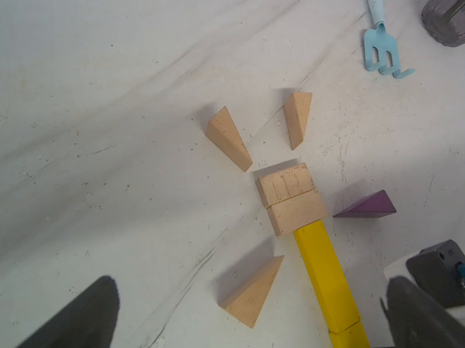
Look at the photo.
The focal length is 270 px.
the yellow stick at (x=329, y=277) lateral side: right
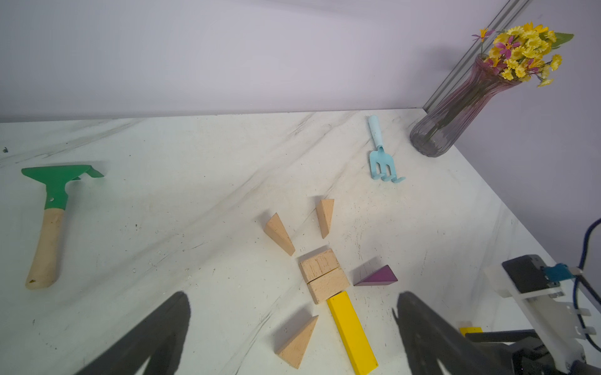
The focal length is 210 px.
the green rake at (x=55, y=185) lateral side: left
